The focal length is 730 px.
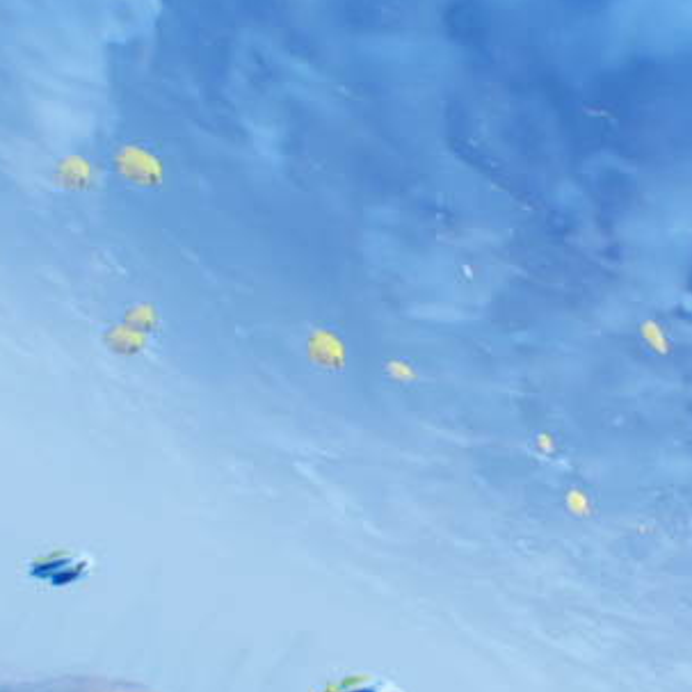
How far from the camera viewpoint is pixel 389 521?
33.0m

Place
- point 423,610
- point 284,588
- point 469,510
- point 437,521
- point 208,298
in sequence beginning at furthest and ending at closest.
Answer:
point 284,588, point 423,610, point 437,521, point 469,510, point 208,298

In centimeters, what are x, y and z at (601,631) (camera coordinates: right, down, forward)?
(1144, 1287, 3035)

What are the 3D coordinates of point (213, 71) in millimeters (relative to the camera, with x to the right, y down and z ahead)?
(-2192, -4824, 14328)

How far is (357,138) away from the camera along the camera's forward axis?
13483mm

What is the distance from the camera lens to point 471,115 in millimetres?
11518

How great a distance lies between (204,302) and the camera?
23.3 meters

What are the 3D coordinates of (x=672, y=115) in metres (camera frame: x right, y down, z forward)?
(4.38, -3.08, 9.43)

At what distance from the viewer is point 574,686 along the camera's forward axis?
43.2 m

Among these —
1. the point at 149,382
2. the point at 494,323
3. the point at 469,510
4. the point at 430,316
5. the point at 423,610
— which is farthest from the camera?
the point at 423,610

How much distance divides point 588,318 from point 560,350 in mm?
1496

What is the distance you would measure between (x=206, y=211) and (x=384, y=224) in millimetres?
5392

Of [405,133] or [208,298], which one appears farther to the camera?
[208,298]

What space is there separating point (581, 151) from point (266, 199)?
7889 millimetres

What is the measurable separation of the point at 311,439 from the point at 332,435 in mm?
1901

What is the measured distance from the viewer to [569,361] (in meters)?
15.2

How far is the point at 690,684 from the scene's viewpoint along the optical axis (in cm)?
3005

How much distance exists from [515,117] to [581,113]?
1107mm

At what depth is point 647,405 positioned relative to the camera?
14.9m

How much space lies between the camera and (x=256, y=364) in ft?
83.0

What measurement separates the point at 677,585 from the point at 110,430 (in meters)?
35.4

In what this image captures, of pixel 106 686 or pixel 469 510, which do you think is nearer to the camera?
pixel 106 686
